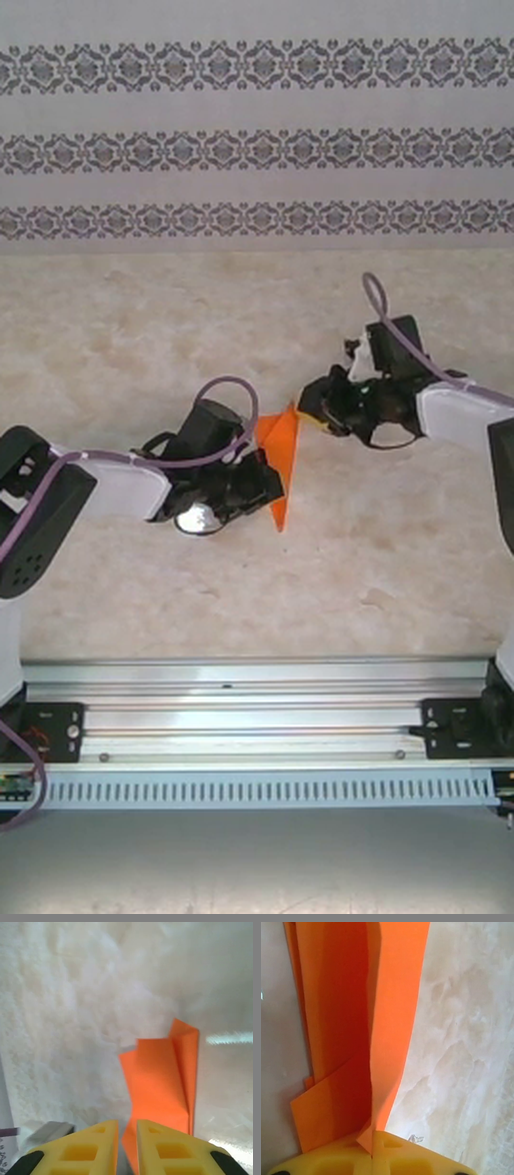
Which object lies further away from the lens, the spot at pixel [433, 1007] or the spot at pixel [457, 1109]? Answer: the spot at pixel [457, 1109]
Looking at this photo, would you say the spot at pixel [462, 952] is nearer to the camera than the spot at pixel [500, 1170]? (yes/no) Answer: yes
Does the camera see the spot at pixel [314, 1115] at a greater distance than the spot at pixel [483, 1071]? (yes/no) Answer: no
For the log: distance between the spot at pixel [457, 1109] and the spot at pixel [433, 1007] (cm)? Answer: 7.3 centimetres
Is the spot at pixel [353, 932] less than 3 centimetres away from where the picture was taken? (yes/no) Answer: no
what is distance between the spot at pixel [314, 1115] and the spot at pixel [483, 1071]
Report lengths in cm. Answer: 13.2 centimetres
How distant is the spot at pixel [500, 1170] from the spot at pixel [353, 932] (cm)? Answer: 30.1 centimetres
